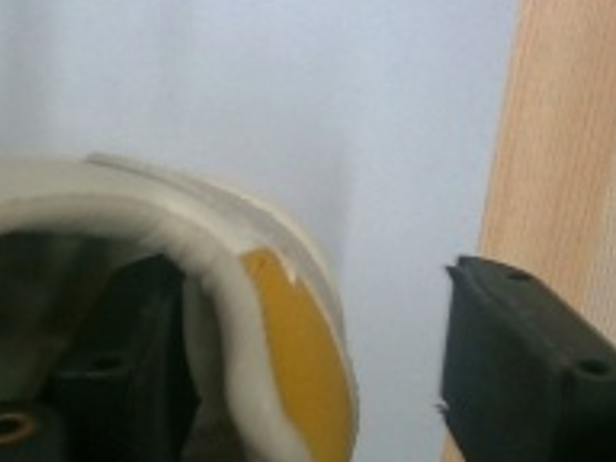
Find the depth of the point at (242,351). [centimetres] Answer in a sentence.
The point at (242,351) sits 7.3 centimetres from the camera.
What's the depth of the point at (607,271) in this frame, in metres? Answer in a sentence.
Measured from the camera, the point at (607,271) is 0.207 metres away.
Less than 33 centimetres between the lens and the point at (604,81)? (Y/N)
Y.
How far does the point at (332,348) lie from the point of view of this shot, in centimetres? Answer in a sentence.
In camera coordinates, the point at (332,348) has a depth of 8.1 centimetres.
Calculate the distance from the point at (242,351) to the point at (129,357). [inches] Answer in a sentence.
The distance from the point at (242,351) to the point at (129,357) is 0.5 inches.
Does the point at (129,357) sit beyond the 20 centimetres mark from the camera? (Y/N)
N.
